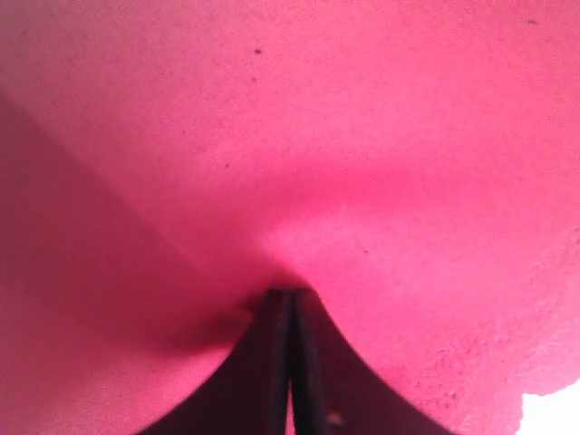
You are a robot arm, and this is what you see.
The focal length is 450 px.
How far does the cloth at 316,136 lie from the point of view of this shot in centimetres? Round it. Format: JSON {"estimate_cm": 11}
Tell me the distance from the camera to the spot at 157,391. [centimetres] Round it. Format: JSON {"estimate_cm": 12}
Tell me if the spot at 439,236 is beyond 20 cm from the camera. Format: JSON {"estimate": false}
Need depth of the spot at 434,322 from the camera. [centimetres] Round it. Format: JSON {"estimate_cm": 13}
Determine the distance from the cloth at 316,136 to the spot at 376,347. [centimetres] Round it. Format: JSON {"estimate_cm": 6}
